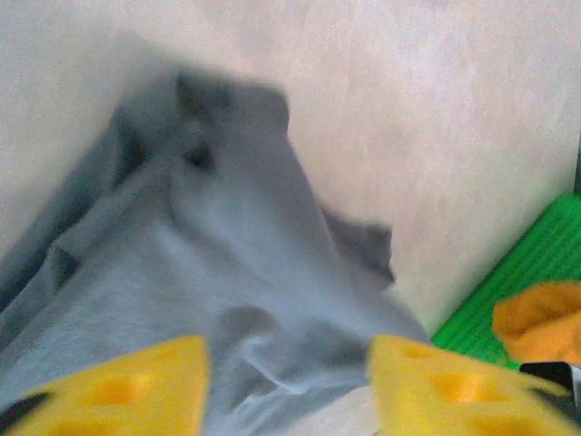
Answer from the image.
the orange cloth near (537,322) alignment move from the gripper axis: 28 cm to the right, 20 cm down
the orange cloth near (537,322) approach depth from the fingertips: 23 cm
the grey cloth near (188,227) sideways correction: 4 cm to the left
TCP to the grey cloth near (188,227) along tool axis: 7 cm
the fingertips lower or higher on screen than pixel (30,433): higher
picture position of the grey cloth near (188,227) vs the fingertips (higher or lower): higher
